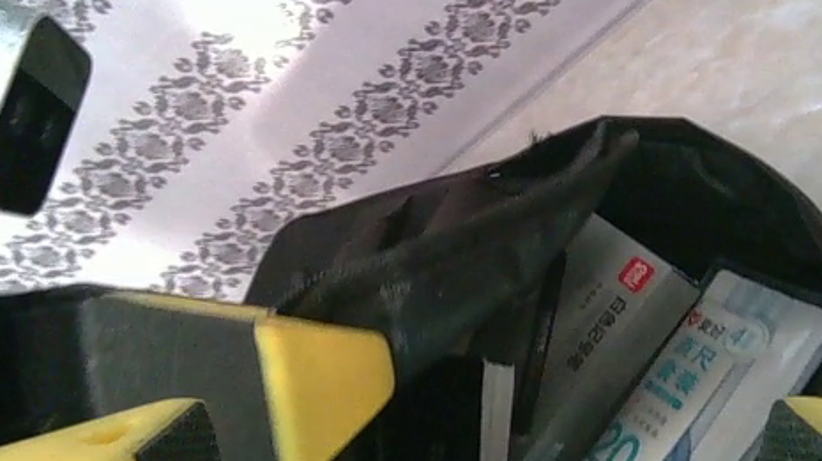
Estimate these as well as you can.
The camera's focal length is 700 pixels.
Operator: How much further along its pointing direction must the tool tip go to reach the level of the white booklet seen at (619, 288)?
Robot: 7.0 inches
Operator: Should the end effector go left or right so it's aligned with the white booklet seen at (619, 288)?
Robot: right
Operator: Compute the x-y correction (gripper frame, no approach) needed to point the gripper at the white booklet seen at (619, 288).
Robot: 2.3 inches to the right; 4.1 inches down
